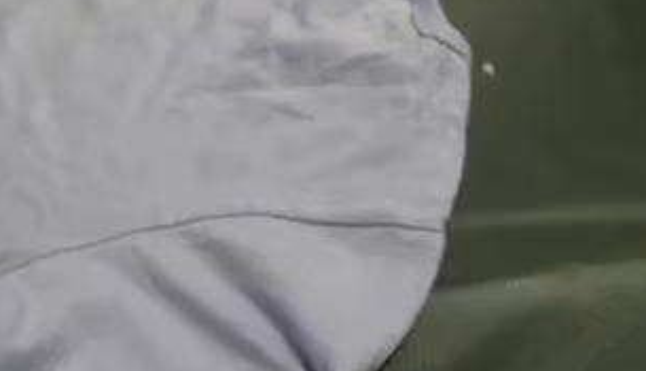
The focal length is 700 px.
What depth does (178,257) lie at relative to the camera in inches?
10.81

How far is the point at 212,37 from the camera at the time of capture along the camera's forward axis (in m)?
0.38

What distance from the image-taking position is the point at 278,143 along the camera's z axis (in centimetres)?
32.5

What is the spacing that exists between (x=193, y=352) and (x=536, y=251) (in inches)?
5.46

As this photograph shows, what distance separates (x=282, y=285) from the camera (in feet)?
0.86

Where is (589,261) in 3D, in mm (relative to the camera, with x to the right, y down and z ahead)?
(101, 29, 264)

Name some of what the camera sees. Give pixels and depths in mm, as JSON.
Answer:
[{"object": "fabric", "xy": [153, 321], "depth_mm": 269}]

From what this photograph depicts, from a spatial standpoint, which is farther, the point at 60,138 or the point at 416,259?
the point at 60,138

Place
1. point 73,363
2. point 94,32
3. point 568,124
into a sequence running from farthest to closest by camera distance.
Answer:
point 94,32 > point 568,124 > point 73,363

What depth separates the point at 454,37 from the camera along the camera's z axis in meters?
0.36

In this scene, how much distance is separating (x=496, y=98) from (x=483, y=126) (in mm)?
20

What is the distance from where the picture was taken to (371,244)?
0.28 m

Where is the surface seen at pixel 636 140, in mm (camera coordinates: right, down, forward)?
(134, -18, 305)

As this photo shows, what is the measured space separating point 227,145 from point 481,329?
0.480 feet

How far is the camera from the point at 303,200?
0.30m

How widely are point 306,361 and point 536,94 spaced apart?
16.7cm

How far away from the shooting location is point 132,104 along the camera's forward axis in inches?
13.82
